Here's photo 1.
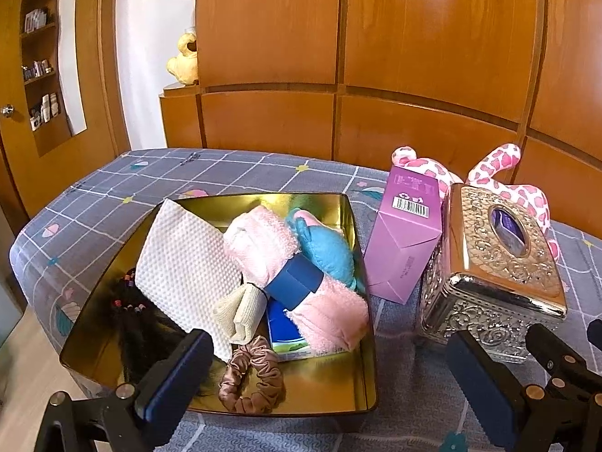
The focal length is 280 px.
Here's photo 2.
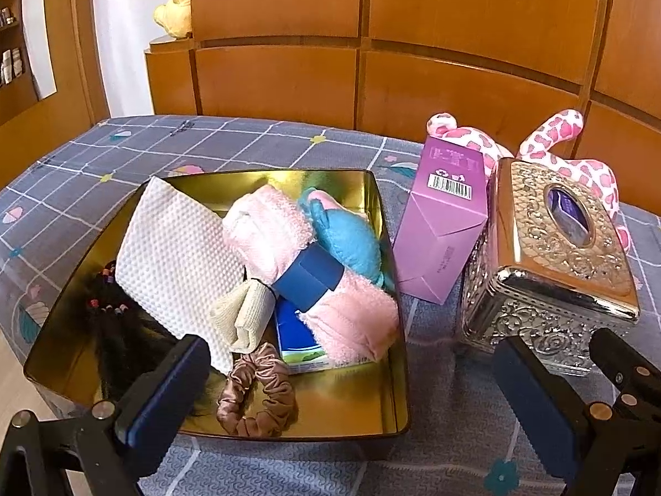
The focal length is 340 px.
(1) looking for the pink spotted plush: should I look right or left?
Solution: right
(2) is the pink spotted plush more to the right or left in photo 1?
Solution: right
